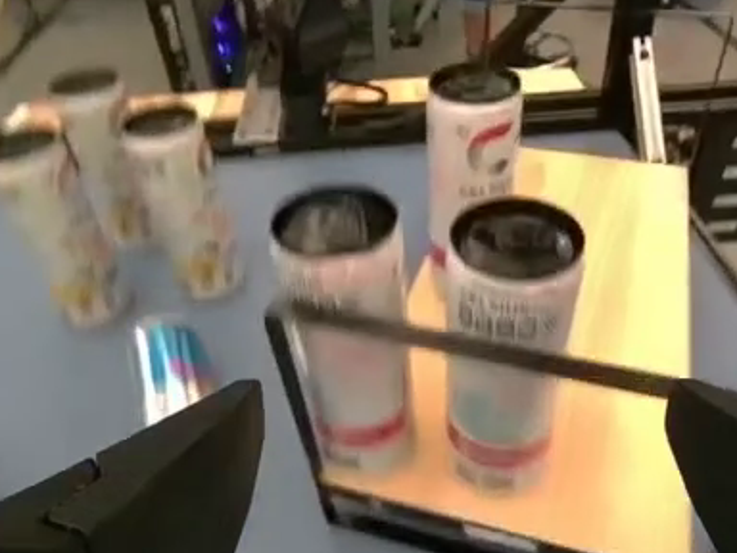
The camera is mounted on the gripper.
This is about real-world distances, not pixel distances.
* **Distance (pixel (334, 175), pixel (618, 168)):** 28.7 centimetres
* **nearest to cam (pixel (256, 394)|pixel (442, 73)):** pixel (256, 394)
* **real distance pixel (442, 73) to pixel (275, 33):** 33.5 centimetres
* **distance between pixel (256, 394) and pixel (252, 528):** 30.2 centimetres
